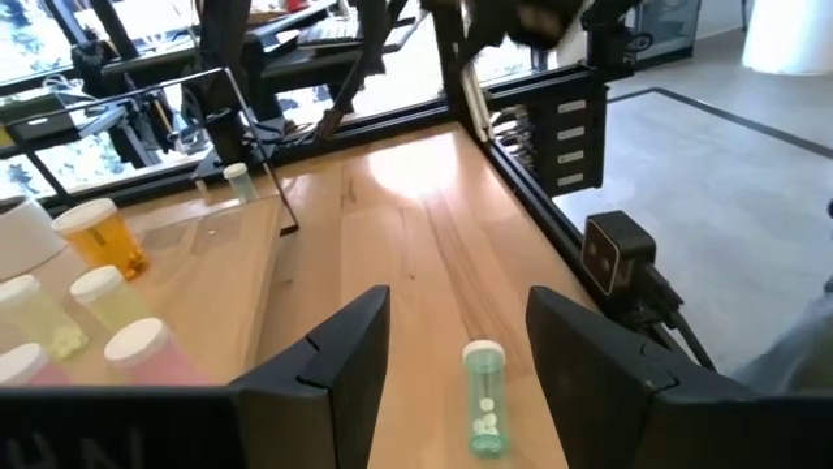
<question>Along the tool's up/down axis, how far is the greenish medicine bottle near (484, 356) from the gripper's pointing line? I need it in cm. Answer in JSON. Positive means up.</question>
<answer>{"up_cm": -10.2}</answer>
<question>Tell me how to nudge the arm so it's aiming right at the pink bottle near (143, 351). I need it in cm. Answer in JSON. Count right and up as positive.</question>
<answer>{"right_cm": -14.6, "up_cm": -6.7}</answer>
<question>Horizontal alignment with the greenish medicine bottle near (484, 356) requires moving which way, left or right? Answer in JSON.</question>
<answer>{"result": "right"}</answer>
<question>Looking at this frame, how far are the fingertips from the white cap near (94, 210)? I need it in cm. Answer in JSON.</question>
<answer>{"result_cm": 38.3}</answer>
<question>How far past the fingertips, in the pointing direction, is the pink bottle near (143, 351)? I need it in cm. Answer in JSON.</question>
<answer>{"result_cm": 7.7}</answer>
